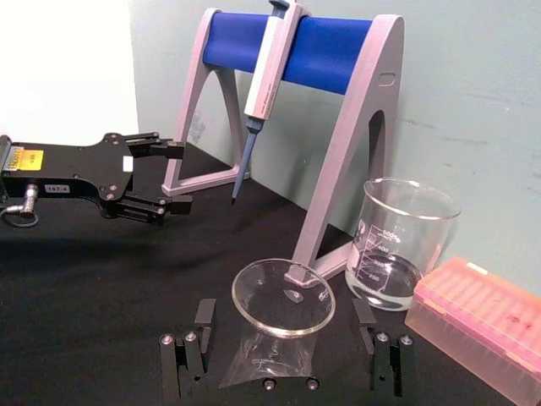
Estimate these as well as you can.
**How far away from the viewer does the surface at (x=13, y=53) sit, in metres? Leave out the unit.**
0.77

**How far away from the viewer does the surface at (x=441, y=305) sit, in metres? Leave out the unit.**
0.30

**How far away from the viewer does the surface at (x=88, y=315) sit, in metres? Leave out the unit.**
0.30

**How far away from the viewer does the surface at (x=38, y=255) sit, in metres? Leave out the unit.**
0.37

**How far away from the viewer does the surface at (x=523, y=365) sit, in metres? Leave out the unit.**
0.26

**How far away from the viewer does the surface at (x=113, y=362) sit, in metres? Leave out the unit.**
0.26

